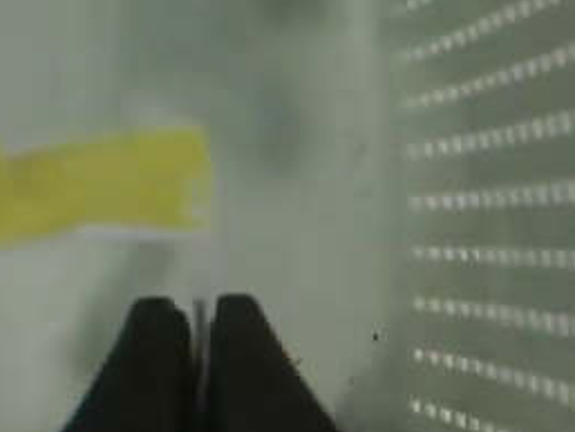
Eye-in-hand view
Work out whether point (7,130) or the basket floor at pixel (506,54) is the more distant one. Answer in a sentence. Point (7,130) sits farther back.
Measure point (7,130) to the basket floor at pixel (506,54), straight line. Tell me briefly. Just about 10.4 cm.
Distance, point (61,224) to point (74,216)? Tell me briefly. Around 0.3 cm, point to point.
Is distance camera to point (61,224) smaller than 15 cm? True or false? False.
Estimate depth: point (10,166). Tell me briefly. Depth: 22.9 cm.
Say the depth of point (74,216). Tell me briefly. About 23.2 cm from the camera.
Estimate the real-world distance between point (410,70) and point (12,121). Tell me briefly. About 8.4 cm.
